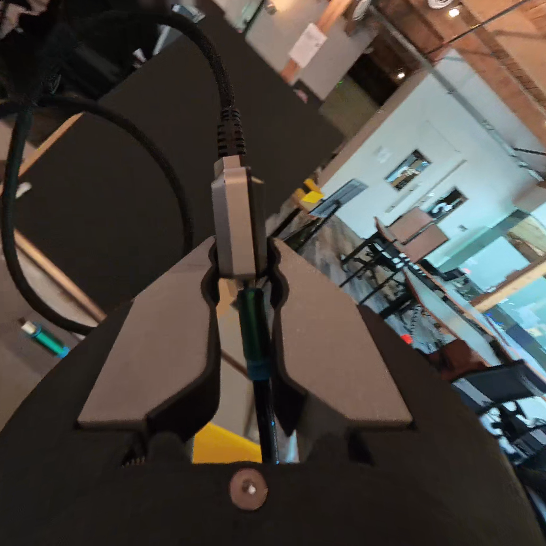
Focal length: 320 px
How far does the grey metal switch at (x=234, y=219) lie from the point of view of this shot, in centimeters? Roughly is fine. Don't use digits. ten centimetres
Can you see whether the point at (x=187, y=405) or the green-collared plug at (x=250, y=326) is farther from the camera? the green-collared plug at (x=250, y=326)
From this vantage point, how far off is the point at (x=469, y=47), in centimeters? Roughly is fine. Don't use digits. five hundred nineteen centimetres
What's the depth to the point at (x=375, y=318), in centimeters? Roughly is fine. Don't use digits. nine centimetres
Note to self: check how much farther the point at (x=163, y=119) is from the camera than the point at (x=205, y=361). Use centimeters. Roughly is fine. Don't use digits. thirty-seven centimetres
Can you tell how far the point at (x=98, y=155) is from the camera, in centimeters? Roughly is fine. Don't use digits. forty-two centimetres
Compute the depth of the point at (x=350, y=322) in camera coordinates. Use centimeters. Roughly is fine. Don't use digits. nine centimetres
